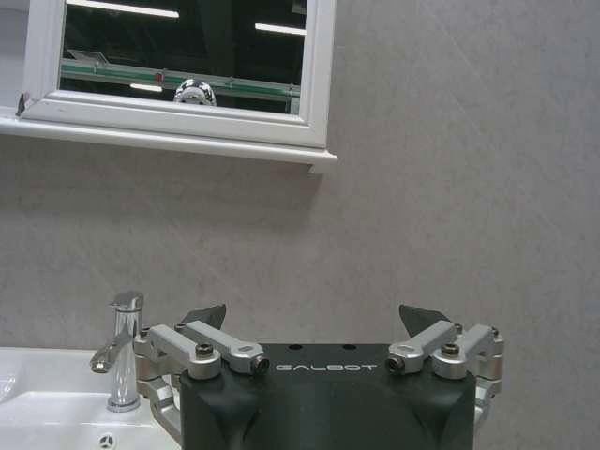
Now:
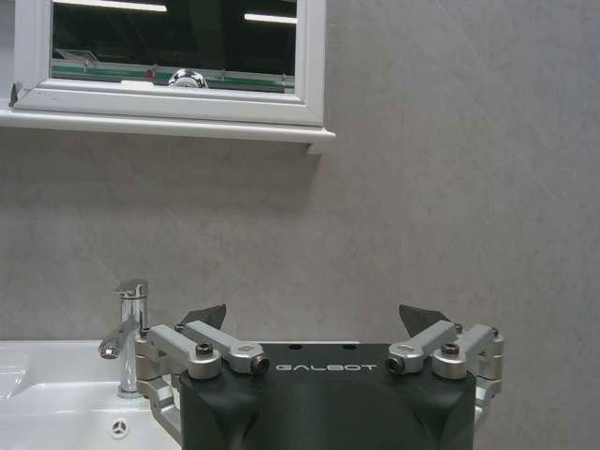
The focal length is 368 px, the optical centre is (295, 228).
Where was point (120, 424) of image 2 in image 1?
[107, 438]
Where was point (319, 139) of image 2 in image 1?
[321, 160]
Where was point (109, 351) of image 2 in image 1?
[100, 365]
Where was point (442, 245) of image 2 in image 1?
[440, 269]
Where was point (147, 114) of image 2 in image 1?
[152, 129]
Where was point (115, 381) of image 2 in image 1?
[106, 393]
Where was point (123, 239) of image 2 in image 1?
[121, 250]
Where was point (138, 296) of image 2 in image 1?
[133, 309]
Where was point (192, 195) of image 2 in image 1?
[193, 209]
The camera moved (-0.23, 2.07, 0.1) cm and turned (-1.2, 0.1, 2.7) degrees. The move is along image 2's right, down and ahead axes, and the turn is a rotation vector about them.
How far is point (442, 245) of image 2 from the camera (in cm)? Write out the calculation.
Match in image 1: (440, 269)
Lens distortion: small
Without the rotation = (440, 269) rotated by (1.2, -0.1, -2.7) degrees = (441, 254)
Disparity in y = 254 − 245 = 9 px, too small to triangulate
Depth by eye ≈ 71.4 cm
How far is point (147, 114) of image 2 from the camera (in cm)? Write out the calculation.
Match in image 1: (152, 129)
Lens distortion: small
Without the rotation = (152, 129) rotated by (1.2, -0.1, -2.7) degrees = (146, 128)
Disparity in y = 128 − 114 = 14 px
Pixels from centre = 128 − 228 = -100 px
Depth = (focal length × move down − pixels from centre × move ahead) ÷ disparity = (368 × 2.07 − (-100) × 0.1) ÷ 14 = (761.76 − (-10)) ÷ 14 = 771.76 ÷ 14 = 55.1 cm
